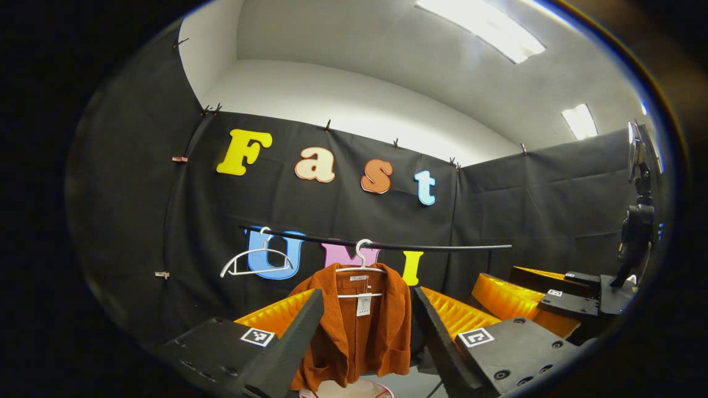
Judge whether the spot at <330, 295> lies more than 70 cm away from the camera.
No

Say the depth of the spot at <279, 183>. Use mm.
1032

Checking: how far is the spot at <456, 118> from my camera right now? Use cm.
201.9

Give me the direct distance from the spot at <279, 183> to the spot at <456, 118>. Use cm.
220.1

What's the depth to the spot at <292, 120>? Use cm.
116.1

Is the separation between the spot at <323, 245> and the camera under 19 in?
No

